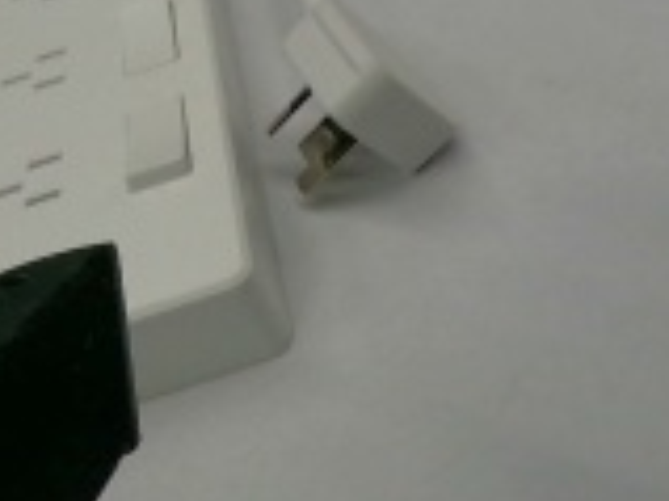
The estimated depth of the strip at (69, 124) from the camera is 22.6 centimetres.
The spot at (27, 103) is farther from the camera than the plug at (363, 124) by 3.7 centimetres.
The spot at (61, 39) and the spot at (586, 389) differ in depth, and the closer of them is the spot at (586, 389).
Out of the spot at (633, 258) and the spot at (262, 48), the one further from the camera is the spot at (262, 48).
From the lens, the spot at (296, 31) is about 21.2 centimetres away.
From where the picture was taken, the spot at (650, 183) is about 19.6 centimetres away.
